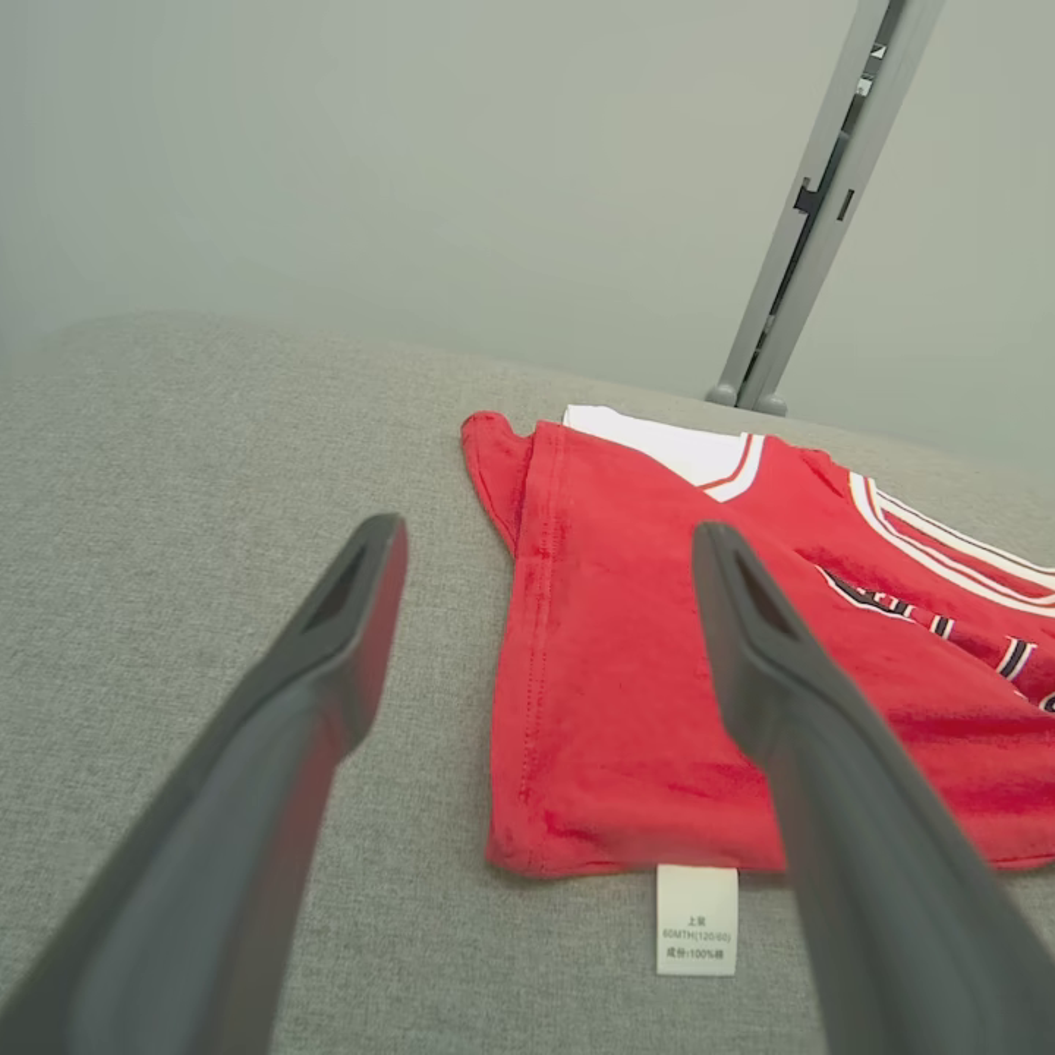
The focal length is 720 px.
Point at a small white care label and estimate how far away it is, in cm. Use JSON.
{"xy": [693, 888], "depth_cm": 23.2}
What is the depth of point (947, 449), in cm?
97.2
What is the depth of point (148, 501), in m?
0.328
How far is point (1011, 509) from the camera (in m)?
0.501
